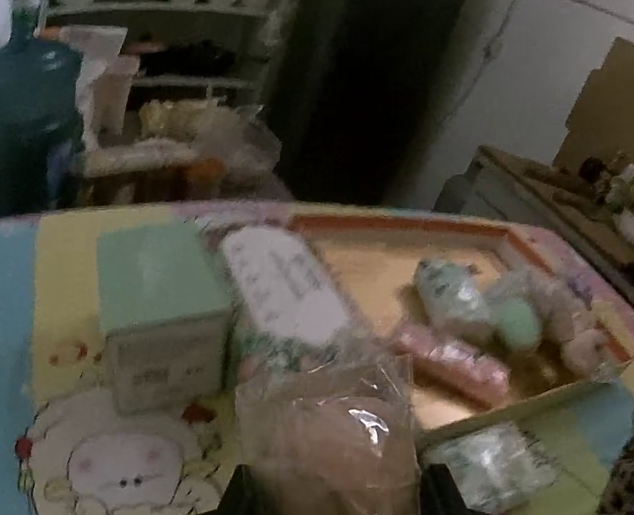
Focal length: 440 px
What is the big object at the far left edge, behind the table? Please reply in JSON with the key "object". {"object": "large blue water jug"}
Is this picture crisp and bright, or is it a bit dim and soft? It is rather dim and soft, with blurry details.
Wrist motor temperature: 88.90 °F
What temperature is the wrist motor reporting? The wrist motor is reporting 88.90 °F.
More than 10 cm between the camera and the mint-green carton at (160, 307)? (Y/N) Y
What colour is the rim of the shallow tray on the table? The tray's rim is orange-brown.
